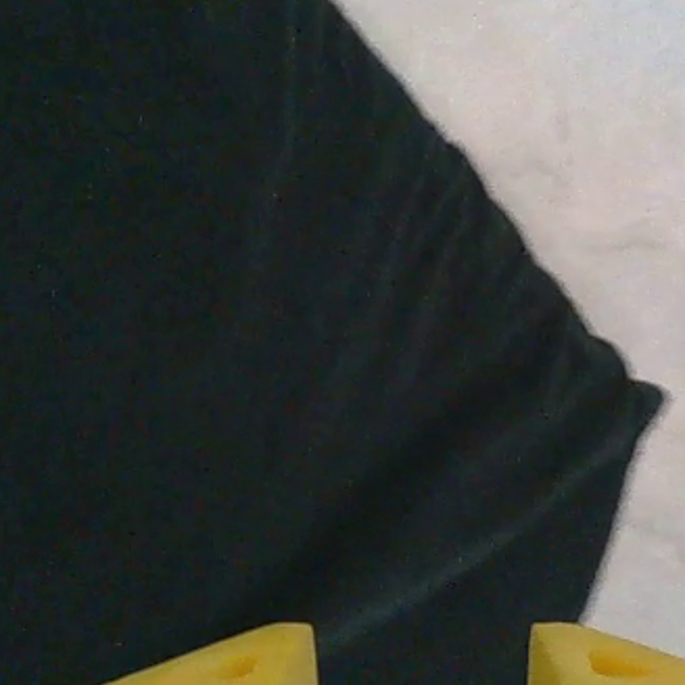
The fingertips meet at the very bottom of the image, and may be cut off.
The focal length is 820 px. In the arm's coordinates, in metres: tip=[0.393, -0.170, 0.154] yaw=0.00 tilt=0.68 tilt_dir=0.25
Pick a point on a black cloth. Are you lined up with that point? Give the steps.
Black cloth: at (76, 316)
Where the gripper would land if lowered vertically: (81, 387)
Error right in the image ~ 0.001 m
Error up in the image ~ 0.017 m
Image right, in the arm's axes = (cos(yaw), sin(yaw)) = (cos(0.00), sin(0.00)) = (1.000, 0.000)
Image up, in the arm's axes = (-sin(yaw), cos(yaw)) = (0.000, 1.000)
Move = error right * image right + error up * image up = 0.001 * (1.000, 0.000) + 0.017 * (0.000, 1.000) = (0.001, 0.017) m
Goal = tip + move = (0.393, -0.170) + (0.001, 0.017) = (0.394, -0.153) m
Distance to move = sqrt(0.001**2 + 0.017**2) = 0.017 m
Lined up (within 0.02 m)? 0.017 < 0.02, so yes
